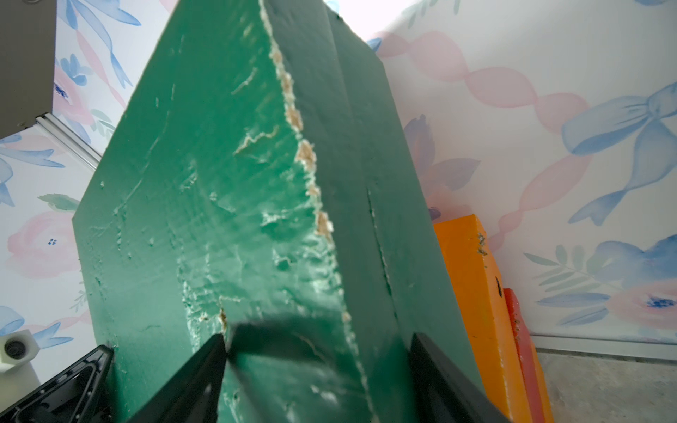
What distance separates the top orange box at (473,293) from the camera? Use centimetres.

23.8

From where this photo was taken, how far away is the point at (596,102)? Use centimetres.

23.0

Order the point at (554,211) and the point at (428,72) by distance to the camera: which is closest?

point at (428,72)

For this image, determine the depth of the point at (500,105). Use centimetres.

25.9

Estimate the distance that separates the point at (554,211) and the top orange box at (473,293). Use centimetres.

18.5

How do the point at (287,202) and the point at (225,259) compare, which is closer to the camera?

point at (287,202)

